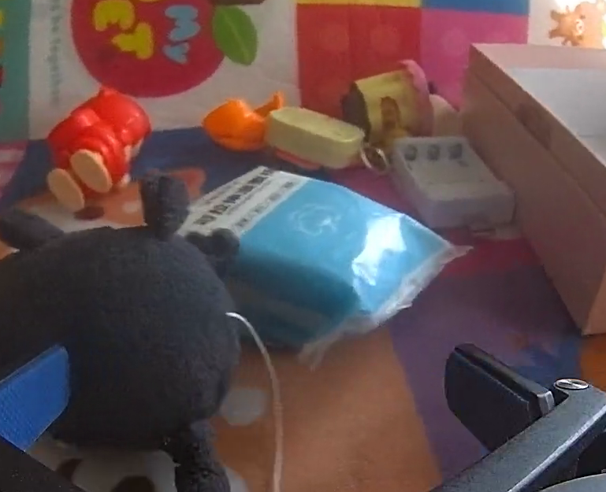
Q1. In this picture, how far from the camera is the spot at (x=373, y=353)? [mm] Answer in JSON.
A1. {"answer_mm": 221}

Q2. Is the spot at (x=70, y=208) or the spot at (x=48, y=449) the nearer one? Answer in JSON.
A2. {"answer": "spot at (x=48, y=449)"}

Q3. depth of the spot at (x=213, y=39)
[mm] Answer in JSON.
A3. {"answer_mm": 403}

